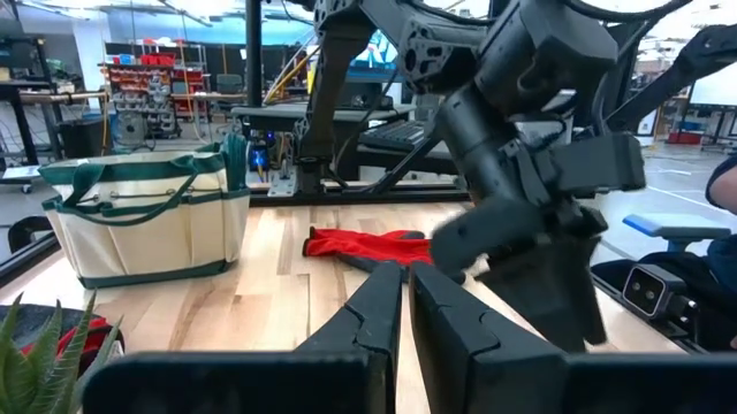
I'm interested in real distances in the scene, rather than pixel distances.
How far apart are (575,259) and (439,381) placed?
0.156 metres

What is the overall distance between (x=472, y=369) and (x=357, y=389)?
3.0cm

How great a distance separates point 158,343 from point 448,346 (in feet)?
1.036

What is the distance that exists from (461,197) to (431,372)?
67.4 centimetres

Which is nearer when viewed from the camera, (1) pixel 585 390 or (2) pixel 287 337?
(1) pixel 585 390

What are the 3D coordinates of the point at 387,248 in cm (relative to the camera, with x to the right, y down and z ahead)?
(2.0, 4.8, 47.0)

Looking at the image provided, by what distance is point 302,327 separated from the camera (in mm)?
327

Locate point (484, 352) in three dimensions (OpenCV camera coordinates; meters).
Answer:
(0.018, 0.022, 0.058)

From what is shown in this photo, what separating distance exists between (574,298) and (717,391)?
0.602 feet

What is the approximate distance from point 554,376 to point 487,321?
31 mm

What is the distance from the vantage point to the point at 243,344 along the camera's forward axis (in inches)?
12.04

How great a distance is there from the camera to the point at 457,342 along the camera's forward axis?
0.214 feet

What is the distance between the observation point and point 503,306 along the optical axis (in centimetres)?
34.7

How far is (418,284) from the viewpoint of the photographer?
0.300ft

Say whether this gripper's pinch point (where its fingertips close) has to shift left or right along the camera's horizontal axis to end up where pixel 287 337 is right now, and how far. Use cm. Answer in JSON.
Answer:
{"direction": "left", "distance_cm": 8.1}

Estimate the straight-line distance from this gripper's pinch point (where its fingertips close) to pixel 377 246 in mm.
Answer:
364

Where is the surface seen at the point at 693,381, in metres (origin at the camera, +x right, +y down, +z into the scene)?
(0.031, 0.016, 0.035)

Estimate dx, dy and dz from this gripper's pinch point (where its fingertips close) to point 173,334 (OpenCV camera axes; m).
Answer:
(-0.179, 0.086, 0.206)

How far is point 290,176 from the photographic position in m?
0.757

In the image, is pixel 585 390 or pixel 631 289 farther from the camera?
pixel 631 289

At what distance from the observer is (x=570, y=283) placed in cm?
20.0

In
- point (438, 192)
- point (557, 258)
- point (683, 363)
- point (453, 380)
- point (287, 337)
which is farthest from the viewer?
point (438, 192)

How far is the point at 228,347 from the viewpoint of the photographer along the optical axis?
301mm

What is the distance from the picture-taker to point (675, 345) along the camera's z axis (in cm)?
32.4

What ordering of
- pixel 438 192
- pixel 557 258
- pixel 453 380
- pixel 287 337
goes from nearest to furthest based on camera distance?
pixel 453 380, pixel 557 258, pixel 287 337, pixel 438 192

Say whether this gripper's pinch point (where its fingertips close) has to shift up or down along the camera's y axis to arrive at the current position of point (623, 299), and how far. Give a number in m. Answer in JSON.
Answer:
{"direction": "down", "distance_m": 0.077}

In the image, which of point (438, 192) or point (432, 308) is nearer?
point (432, 308)
